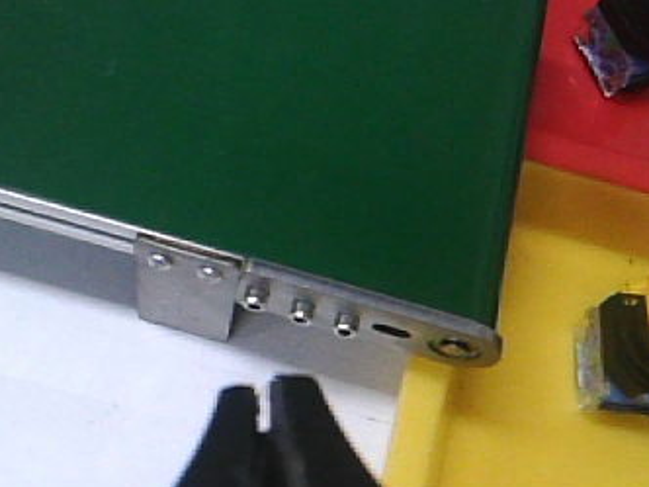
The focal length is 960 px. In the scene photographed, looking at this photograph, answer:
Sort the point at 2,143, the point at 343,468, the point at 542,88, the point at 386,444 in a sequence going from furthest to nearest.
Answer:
the point at 542,88 > the point at 386,444 > the point at 2,143 > the point at 343,468

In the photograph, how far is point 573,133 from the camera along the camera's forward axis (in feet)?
1.317

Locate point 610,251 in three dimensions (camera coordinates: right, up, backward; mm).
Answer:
(110, -3, -381)

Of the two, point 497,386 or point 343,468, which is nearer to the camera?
point 343,468

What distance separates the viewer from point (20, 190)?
0.283 metres

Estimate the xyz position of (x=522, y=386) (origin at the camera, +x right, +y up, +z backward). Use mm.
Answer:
(71, -51, -354)

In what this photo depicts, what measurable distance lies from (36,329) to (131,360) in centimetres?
3.6

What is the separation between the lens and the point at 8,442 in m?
0.321

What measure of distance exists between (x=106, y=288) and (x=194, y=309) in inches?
1.72

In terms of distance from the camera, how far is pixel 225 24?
1.047 ft

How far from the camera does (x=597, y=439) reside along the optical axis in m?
0.350

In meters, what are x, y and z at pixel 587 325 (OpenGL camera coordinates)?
(0.093, -0.029, -0.351)

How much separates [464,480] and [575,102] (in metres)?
0.166

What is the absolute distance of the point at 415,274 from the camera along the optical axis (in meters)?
0.291

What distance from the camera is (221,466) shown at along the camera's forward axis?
92 mm

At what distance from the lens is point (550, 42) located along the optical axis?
42.0 centimetres

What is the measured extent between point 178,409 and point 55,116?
0.110m

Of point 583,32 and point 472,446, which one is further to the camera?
point 583,32

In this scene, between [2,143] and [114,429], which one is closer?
[2,143]

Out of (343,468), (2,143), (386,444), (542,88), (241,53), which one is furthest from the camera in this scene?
(542,88)

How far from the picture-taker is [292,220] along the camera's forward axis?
293mm

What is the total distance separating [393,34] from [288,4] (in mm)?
37
